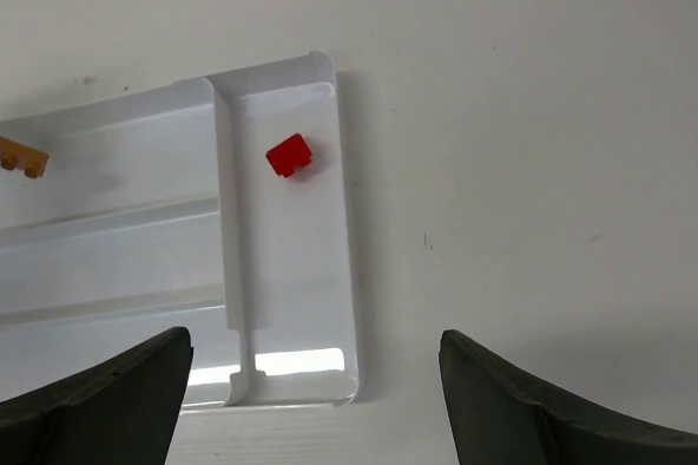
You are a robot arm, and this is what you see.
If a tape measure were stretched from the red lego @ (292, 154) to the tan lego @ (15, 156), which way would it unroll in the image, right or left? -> left
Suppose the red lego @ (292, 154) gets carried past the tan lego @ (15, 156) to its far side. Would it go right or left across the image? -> left
